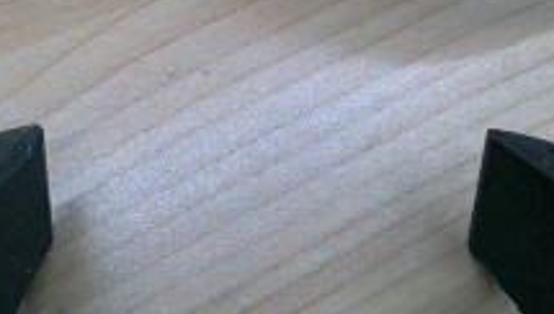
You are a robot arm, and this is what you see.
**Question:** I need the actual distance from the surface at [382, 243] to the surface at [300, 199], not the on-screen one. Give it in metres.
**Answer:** 0.018 m or so.

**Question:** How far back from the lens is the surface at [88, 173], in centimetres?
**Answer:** It's about 11.1 cm away.

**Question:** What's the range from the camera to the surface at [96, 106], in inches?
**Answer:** About 4.6 in.

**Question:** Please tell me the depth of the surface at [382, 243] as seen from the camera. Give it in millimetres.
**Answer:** It's about 115 mm away.

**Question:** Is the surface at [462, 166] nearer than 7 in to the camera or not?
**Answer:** Yes

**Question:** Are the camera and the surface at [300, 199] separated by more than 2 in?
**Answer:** Yes

